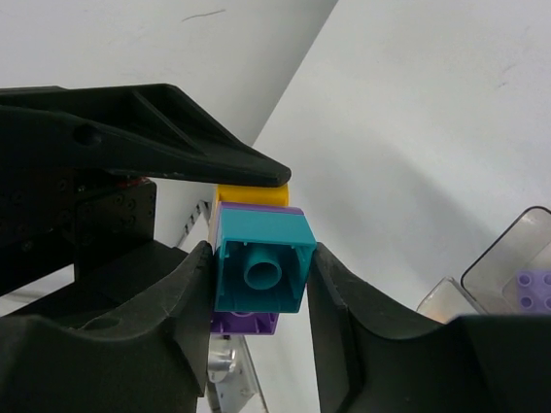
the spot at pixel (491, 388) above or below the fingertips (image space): below
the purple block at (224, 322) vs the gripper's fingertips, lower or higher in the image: lower
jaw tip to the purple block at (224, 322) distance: 1.6 inches
